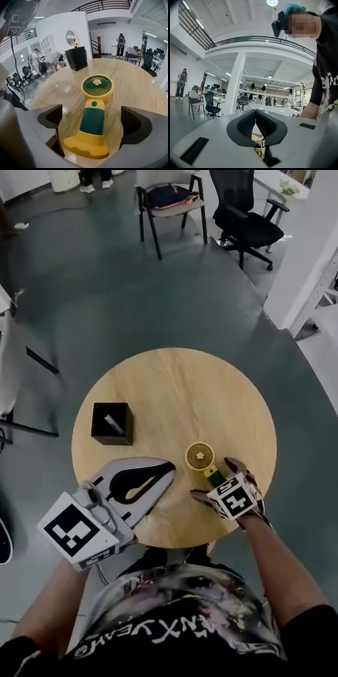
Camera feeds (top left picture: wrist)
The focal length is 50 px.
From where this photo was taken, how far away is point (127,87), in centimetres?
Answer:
11.8 centimetres
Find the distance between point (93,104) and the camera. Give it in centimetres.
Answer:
9.4 centimetres
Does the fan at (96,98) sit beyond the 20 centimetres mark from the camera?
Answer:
no
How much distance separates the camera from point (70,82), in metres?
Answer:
0.209 metres
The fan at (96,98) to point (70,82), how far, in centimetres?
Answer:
14.3 centimetres
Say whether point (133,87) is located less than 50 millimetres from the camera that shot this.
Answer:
no
